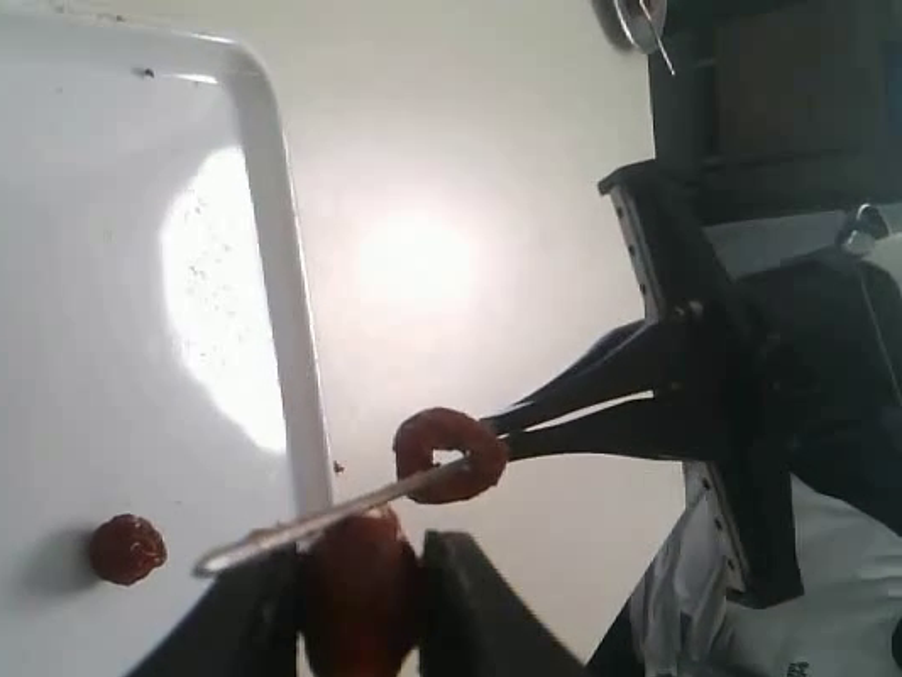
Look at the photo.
Relative to the gripper, the tray near (61, 212) is on the left.
The along-axis distance from the fingertips to the tray near (61, 212) works out to 19.0 cm.
